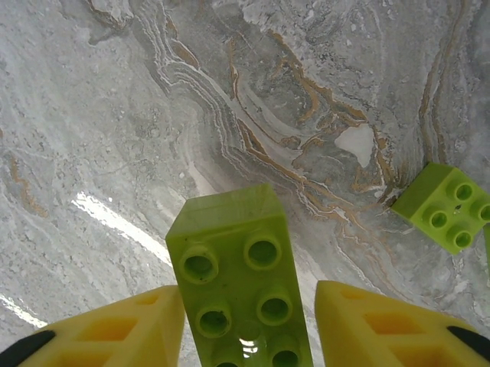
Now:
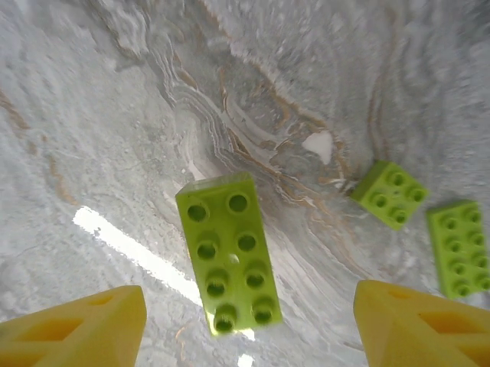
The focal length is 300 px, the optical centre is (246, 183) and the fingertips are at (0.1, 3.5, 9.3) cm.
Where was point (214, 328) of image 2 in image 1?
out of view
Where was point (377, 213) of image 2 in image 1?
[429, 232]
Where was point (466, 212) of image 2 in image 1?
out of view
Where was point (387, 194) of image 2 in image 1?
[446, 210]
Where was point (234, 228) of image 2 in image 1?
[256, 288]
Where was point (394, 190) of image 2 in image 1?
[456, 205]
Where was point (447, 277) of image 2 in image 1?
out of view
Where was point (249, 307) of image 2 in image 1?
out of view
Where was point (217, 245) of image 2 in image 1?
[229, 313]
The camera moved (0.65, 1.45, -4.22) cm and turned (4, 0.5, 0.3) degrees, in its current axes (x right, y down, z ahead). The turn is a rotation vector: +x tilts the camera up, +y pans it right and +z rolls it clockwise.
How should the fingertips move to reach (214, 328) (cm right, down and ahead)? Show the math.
In image 1: out of view, so can't triangulate
Depth by eye ≈ 12.1 cm
Right of the camera = (x − centre x) × depth / focal length = (214 − 246) × 12.1 / 300 = -1.3 cm
Down from the camera = (y − centre y) × depth / focal length = (328 − 183) × 12.1 / 300 = 5.8 cm
Offset = (right, down, depth) − fingertips = (-1.3, 5.8, 12.1) − (0.1, 3.5, 9.3) = (-1.4, 2.3, 2.8) cm
Is that point where the fingertips would close? no
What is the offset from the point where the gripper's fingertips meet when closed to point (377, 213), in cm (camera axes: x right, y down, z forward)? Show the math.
In image 1: (429, 232)
Lens distortion: small
Corrected for the turn = (429, 232) rotated by (-4, -0.5, -0.3) degrees = (428, 252)
Parallax in x = 428 − 377 = 51 px
Pixels from centre = 428 − 246 = 182 px
Depth = (focal length × move right − pixels from centre × move ahead) / parallax = (300 × 0.65 − 182 × (-4.22)) / 51 = (195 − (-768.04)) / 51 = 963.04 / 51 = 18.9 cm
Right of the camera = (x − centre x) × depth / focal length = (377 − 246) × 18.9 / 300 = 8.3 cm
Down from the camera = (y − centre y) × depth / focal length = (213 − 183) × 18.9 / 300 = 1.9 cm
Offset = (right, down, depth) − fingertips = (8.3, 1.9, 18.9) − (0.1, 3.5, 9.3) = (8.2, -1.6, 9.6) cm
Is that point where the fingertips would close? no
